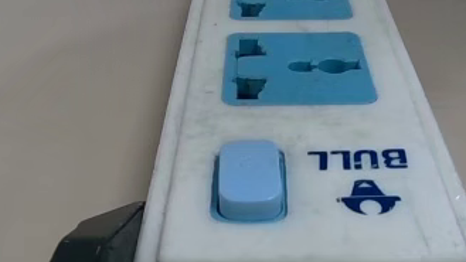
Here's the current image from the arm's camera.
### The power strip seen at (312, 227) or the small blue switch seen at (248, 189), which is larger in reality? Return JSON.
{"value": "power strip"}

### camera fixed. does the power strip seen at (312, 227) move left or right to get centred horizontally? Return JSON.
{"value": "left"}

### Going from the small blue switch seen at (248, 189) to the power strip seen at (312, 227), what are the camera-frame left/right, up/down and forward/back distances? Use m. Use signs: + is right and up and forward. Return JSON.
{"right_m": 0.010, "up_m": -0.006, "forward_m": -0.001}

